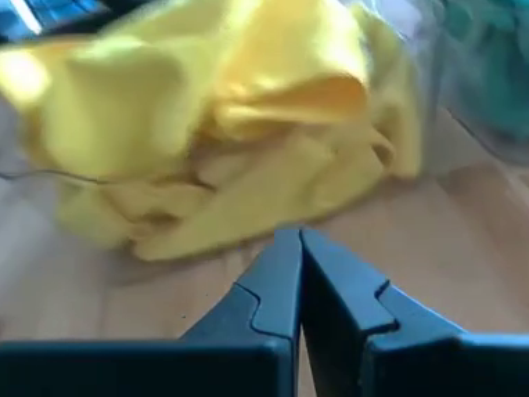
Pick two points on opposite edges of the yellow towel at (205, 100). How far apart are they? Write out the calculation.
Physical size ~ 20.1 cm
Opposite edges: (70, 172), (370, 14)
Size in pixels = sqrt((370 - 70)**2 + (172 - 14)**2) = 339 px
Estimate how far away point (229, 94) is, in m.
0.224
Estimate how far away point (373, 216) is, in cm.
27.9
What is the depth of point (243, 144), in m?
0.238
